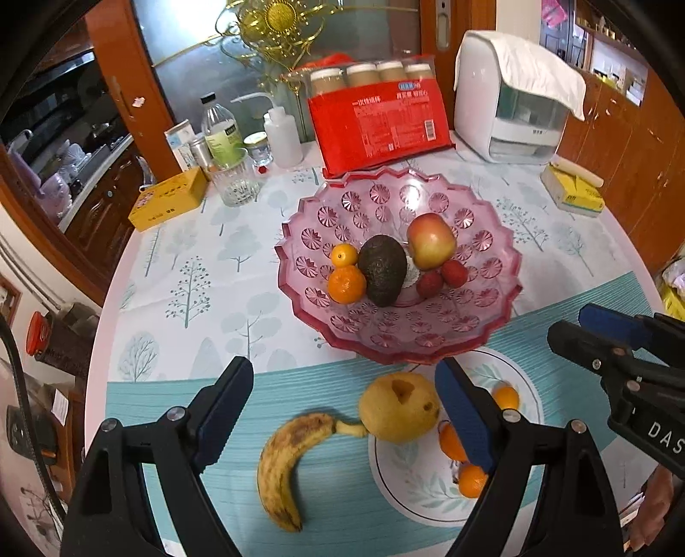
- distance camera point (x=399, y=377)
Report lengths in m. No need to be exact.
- 0.22m
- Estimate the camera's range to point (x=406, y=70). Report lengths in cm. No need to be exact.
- 36cm
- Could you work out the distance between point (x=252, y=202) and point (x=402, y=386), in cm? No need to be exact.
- 40cm
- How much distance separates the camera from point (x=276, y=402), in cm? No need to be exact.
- 26cm
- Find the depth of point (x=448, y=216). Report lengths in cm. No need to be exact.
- 33cm
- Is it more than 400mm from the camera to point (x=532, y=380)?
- nope
